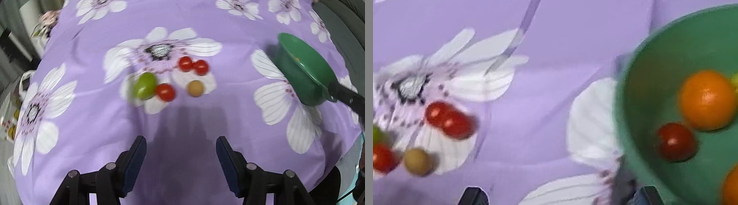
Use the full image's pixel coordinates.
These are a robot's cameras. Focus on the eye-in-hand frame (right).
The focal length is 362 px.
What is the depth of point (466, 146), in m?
0.30
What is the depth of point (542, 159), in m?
0.26
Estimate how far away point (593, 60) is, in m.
0.31
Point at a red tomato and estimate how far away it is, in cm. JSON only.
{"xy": [675, 141], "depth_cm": 23.2}
